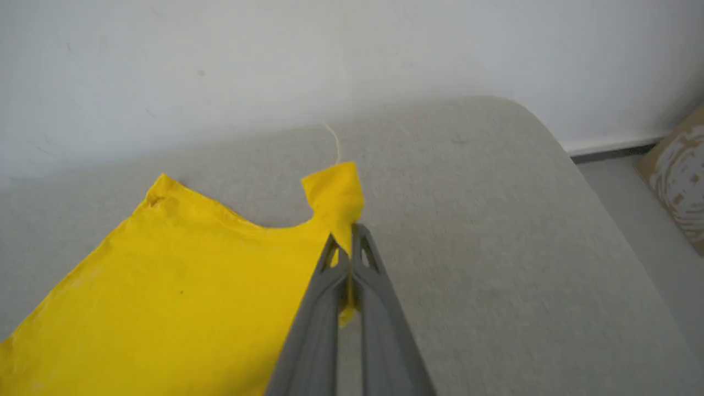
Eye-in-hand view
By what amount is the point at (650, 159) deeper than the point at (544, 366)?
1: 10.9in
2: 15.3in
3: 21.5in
2
